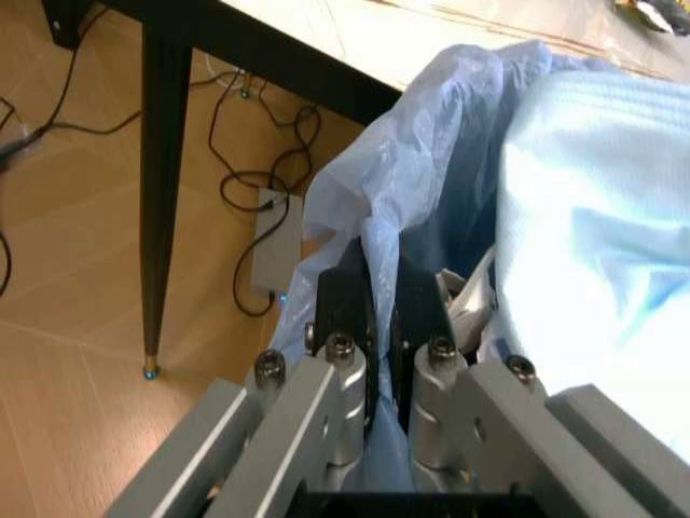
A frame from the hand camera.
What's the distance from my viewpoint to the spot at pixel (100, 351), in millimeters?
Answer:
about 810 mm
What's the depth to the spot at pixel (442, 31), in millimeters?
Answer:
about 295 mm
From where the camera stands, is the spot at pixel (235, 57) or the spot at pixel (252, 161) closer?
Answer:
the spot at pixel (235, 57)
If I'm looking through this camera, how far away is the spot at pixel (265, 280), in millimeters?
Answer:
about 961 mm
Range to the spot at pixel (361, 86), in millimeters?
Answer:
about 264 mm
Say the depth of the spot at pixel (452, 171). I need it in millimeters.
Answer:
about 145 mm
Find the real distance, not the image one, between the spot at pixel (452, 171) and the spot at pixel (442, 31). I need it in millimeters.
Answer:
about 196 mm
